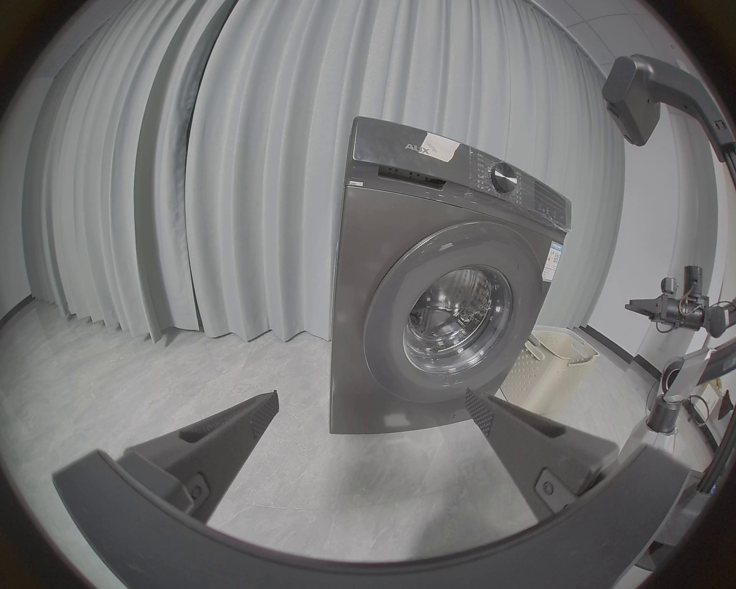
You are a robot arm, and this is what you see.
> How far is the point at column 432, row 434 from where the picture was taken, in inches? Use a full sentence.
The point at column 432, row 434 has a depth from the camera of 24 inches.
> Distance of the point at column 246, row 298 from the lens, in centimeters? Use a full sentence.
The z-distance from the camera to the point at column 246, row 298 is 87 centimeters.
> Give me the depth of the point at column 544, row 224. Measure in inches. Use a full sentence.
From the lens, the point at column 544, row 224 is about 14 inches away.
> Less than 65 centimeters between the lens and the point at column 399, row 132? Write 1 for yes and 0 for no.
1
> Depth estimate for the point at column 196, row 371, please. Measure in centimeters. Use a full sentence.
Along the camera's viewing axis, the point at column 196, row 371 is 69 centimeters out.
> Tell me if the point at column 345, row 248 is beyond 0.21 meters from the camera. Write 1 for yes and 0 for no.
1
